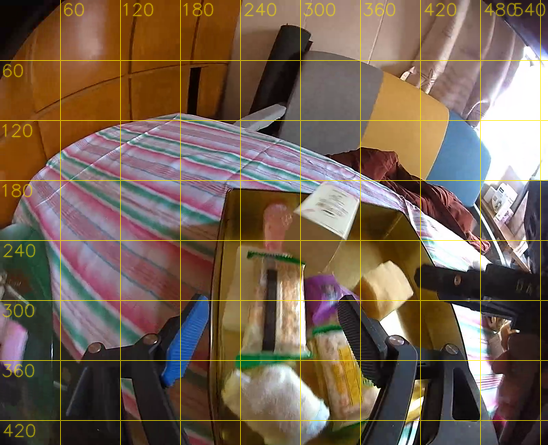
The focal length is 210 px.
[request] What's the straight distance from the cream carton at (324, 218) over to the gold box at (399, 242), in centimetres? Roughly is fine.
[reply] Approx. 20cm
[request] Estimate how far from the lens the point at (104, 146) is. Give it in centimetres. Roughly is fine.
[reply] Approx. 38cm
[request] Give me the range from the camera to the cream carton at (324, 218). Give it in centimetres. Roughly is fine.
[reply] Approx. 19cm
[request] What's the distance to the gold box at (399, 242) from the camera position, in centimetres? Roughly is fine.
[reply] Approx. 30cm
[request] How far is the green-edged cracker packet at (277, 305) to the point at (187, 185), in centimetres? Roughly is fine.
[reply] Approx. 25cm
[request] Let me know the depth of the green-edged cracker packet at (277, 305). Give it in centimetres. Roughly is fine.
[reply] Approx. 17cm
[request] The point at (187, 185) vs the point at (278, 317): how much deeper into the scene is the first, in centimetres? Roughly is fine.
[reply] Approx. 16cm
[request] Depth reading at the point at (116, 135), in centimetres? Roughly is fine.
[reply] Approx. 42cm
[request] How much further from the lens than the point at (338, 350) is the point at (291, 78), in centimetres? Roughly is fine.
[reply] Approx. 64cm
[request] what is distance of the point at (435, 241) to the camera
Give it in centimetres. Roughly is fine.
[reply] Approx. 36cm
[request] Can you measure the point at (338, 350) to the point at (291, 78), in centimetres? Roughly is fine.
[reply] Approx. 110cm
